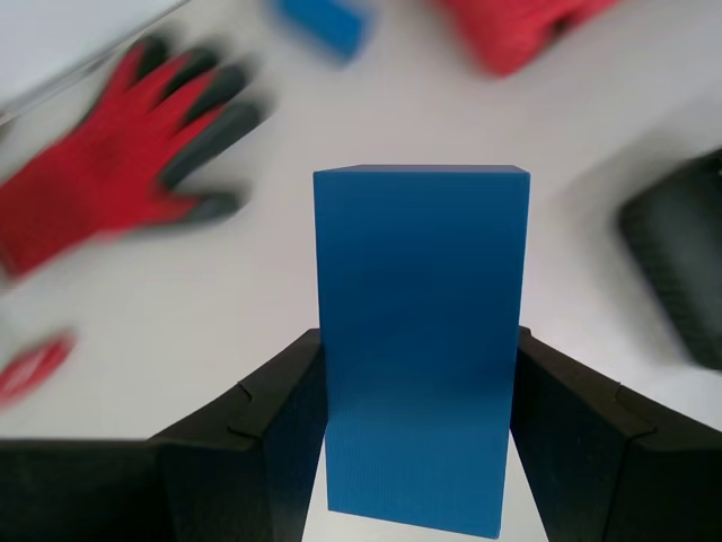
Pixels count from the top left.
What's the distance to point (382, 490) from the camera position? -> around 4.1 in
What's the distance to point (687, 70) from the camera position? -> around 15.6 in
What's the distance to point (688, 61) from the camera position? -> around 15.6 in
